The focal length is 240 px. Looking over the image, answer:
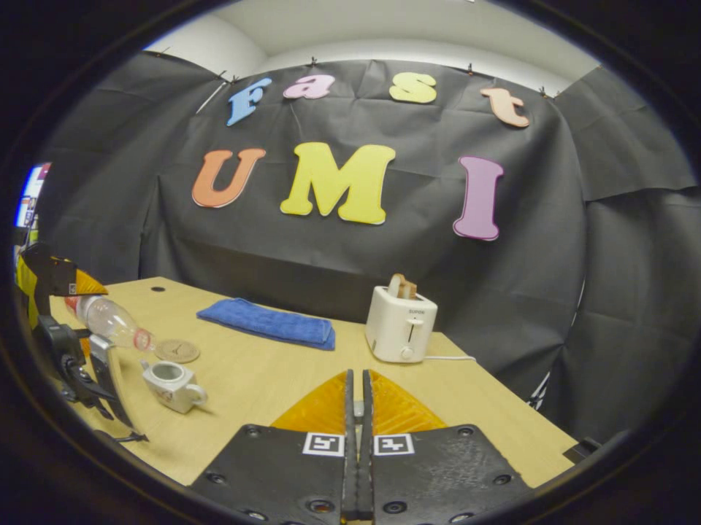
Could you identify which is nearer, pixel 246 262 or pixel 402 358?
pixel 402 358

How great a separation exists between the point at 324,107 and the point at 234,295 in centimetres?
89.7

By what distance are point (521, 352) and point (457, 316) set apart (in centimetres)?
28.0

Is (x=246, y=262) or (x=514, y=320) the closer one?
(x=514, y=320)

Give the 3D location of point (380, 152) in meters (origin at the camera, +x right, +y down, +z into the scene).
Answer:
(0.096, -0.420, 0.729)

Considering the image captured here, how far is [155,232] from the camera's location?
801mm

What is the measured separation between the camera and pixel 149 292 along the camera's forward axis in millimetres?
617

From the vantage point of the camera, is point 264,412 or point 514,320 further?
point 514,320

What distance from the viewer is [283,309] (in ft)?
2.621

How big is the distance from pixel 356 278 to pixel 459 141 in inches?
25.05

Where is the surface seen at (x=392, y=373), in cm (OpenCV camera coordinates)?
(8.7, 25.7, 44.1)

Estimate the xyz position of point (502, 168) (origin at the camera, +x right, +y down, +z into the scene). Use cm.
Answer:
(49.0, -36.7, 62.1)

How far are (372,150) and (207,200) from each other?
0.646 meters

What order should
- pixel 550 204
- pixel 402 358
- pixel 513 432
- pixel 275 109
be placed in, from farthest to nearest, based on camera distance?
pixel 275 109, pixel 550 204, pixel 402 358, pixel 513 432

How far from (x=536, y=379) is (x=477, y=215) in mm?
677

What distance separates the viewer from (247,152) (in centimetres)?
79.0

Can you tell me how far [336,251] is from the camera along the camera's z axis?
2.476ft

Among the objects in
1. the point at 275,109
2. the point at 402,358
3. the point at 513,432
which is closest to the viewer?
the point at 513,432

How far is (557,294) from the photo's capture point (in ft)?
1.829

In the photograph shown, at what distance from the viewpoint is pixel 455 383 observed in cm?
40.9

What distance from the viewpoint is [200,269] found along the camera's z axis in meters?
0.818

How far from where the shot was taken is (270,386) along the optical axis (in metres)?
0.334

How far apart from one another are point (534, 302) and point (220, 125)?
143.1 centimetres
